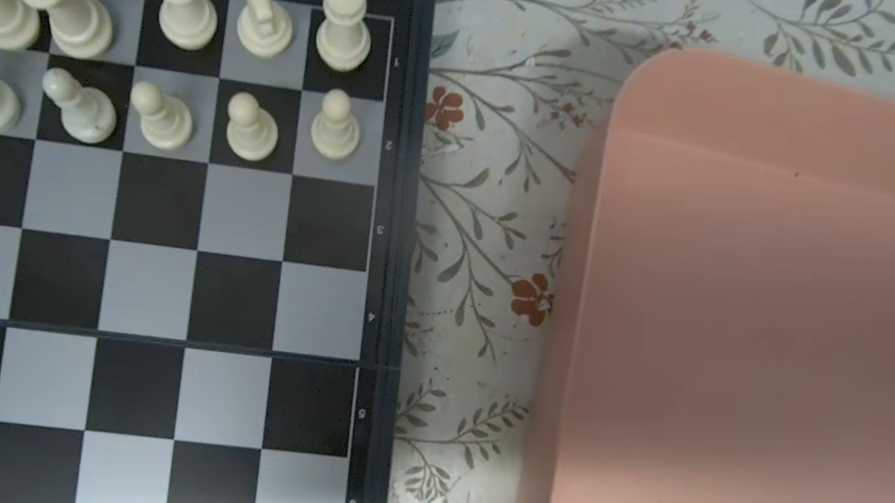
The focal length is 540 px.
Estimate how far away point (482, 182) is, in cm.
20.3
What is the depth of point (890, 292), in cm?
20.9
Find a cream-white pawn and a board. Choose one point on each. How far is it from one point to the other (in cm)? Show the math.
Cream-white pawn: pixel (162, 111), depth: about 15.9 cm
Board: pixel (55, 342), depth: about 16.9 cm
Offset in the image plane: about 7.4 cm
Depth offset = 16.9 - 15.9 = 1.0 cm
Distance = sqrt(offset in the image plane^2 + depth offset^2) = sqrt(7.4^2 + 1.0^2) = 7.5 cm
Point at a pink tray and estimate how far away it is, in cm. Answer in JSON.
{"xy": [843, 402], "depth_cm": 20.4}
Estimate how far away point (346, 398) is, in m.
0.175
